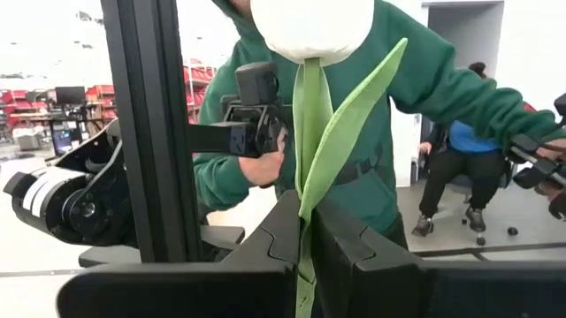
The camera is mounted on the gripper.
Estimate the camera's range to the point at (401, 33). Report lengths in m. 0.536 metres
Estimate the distance between the camera and the point at (174, 36). Report lengths in m. 0.128 metres
Depth of the white tulip at (311, 26) from the viewer? Report lengths in m. 0.089 metres
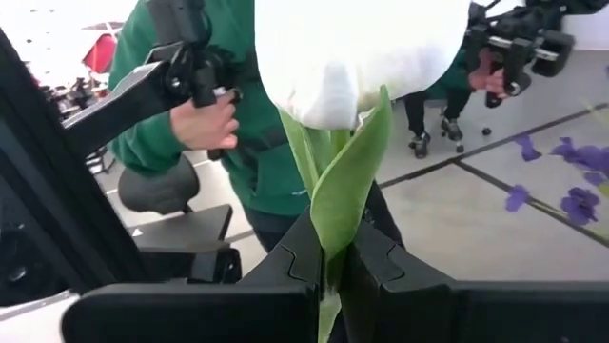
Estimate the camera's range to the point at (248, 240). Report lengths in m. 2.118 metres
Estimate the distance between the camera and the white tulip at (362, 57). Report lengths in m. 0.072 metres
Depth of the point at (454, 216) from the viewer? Report lengths in m. 1.860 metres
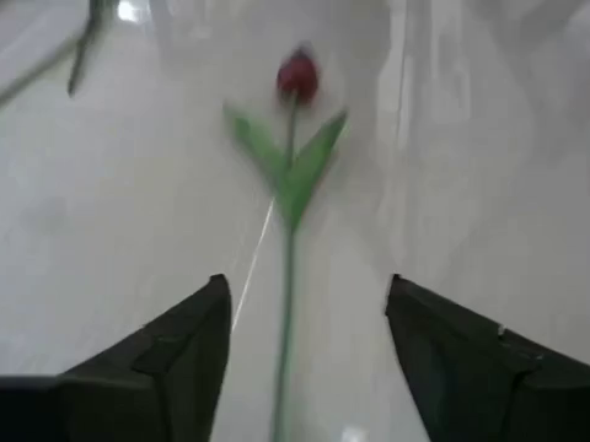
Estimate the camera's range to the red tulip at (296, 75). Report lengths in m. 0.298 metres
Estimate the distance between the camera and the table at (518, 184). Report lengths in m. 0.283 metres
Depth of the point at (14, 44) from the viewer? Report lengths in m. 0.341 metres
